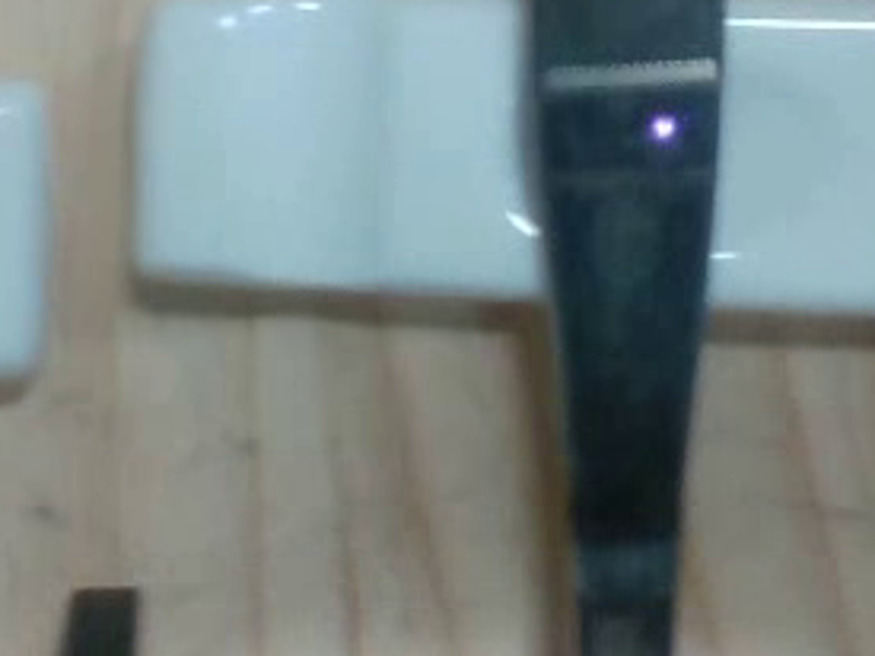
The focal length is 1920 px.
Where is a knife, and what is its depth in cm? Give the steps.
Position in the image: (628, 144)
Edge pixels: (542, 238), (711, 244)
Size in pixels = √((711 − 542)² + (244 − 238)²) = 169 px
Actual size ≈ 1.8 cm
Distance = focal length × actual size ÷ size in pixels = 1920 × 1.8 ÷ 169 = 20.4 cm
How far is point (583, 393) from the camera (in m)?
0.215
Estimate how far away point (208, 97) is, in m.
0.221
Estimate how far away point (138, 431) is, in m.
0.227
